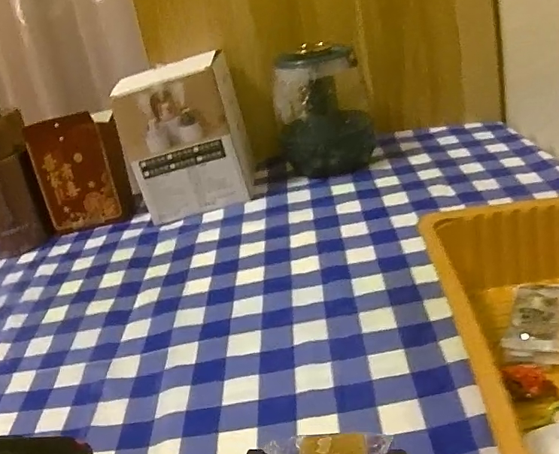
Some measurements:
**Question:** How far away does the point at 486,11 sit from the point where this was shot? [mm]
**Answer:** Depth: 765 millimetres.

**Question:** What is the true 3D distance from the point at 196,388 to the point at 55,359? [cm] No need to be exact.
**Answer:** 17 centimetres

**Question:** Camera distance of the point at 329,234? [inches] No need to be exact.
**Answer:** About 24 inches.

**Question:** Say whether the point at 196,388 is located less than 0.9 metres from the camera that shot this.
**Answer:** yes

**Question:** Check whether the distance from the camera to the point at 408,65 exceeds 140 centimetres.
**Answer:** no

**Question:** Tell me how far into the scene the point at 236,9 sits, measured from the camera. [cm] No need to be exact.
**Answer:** Approximately 75 centimetres.

